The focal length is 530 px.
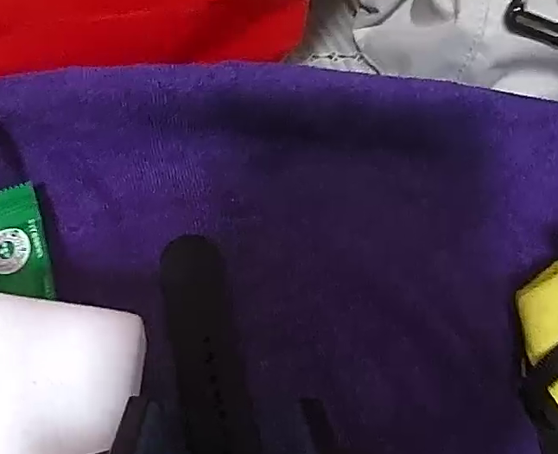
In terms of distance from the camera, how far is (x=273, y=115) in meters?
0.194

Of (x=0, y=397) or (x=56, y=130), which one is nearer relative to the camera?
(x=0, y=397)

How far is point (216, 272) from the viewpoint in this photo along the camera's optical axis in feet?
0.584

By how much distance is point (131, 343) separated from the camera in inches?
4.76

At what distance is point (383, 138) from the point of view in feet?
0.693

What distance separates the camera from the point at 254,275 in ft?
0.594

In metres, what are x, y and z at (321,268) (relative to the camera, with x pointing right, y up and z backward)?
(0.015, -0.015, -0.188)

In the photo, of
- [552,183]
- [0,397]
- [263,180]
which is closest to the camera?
[0,397]

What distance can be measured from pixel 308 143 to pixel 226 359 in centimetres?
9.0

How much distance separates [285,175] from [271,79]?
1.49 inches

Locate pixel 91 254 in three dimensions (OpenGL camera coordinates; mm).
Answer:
(-63, -9, -171)

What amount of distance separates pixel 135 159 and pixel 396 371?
0.119 meters

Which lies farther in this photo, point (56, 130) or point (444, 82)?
point (444, 82)

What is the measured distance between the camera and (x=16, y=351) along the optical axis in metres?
0.111

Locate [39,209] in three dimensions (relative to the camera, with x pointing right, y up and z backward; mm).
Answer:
(-81, 7, -169)

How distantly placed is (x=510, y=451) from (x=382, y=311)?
2.78 inches

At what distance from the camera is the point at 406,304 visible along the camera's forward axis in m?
0.187

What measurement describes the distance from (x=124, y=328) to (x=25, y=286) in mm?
55

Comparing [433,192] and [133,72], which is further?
[433,192]

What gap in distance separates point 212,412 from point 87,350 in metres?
0.052

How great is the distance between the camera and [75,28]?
0.535 ft

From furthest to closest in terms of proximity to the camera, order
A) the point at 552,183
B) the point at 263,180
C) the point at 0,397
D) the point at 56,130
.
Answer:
the point at 552,183
the point at 263,180
the point at 56,130
the point at 0,397

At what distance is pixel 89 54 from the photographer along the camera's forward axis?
6.87 inches
